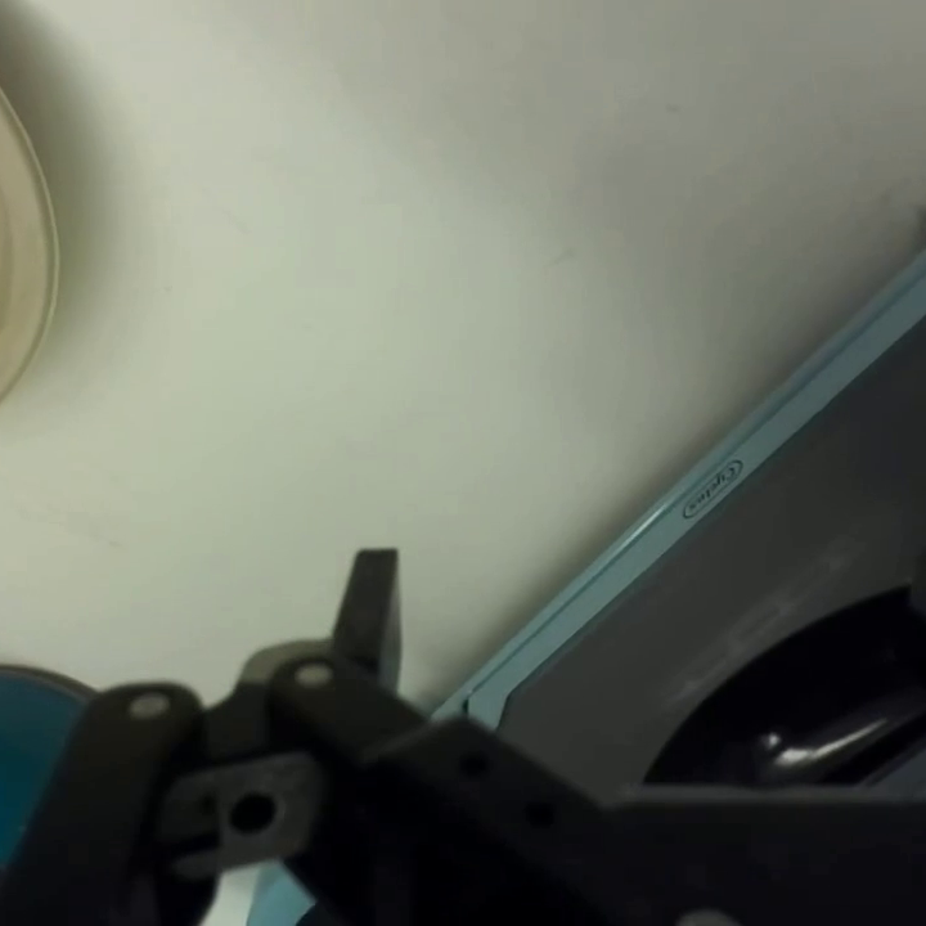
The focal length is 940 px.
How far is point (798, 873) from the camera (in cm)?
8.6
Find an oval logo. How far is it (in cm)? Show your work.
Location: (708, 493)
Edges: (683, 515), (741, 462)
Size in the image = √((741 - 683)² + (515 - 462)²) = 79 px
Actual size ≈ 2.6 cm
Depth = focal length × actual size / size in the image = 940 × 2.6 / 79 = 30.9 cm
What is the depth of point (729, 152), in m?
0.31
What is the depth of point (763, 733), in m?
0.18
